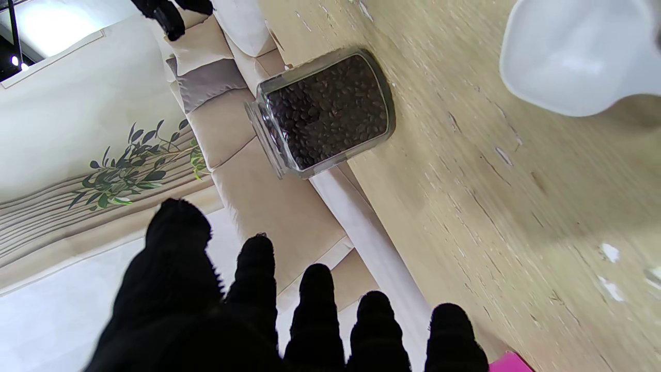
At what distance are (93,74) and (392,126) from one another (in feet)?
3.393

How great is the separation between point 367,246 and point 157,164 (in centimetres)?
60.4

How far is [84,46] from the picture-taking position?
0.919m

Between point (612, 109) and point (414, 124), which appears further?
point (414, 124)

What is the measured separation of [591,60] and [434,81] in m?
0.132

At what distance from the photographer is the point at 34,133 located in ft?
2.686

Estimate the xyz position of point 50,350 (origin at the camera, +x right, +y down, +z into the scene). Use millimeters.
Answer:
(-505, 299, 518)

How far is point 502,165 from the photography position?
7.83 inches

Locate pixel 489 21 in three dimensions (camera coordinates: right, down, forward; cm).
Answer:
(9.6, -9.6, 15.8)

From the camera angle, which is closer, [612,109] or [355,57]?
[612,109]

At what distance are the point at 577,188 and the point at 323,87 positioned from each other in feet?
0.687

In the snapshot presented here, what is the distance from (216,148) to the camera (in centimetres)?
76.5

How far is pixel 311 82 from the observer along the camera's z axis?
0.902ft

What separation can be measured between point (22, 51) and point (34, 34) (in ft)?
0.630

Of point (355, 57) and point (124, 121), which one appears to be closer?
point (355, 57)

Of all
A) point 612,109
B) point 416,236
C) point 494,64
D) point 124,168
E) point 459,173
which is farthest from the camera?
point 124,168

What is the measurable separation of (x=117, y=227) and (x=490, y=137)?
2.459ft

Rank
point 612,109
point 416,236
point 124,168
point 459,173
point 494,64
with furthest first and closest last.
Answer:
1. point 124,168
2. point 416,236
3. point 459,173
4. point 494,64
5. point 612,109

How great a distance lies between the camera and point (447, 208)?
296mm

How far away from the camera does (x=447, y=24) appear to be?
7.40 inches

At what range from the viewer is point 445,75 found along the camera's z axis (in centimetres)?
20.9

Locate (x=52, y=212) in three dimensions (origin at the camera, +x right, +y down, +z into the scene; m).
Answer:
(-0.653, 0.052, 0.681)

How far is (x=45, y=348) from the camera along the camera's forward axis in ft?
1.706
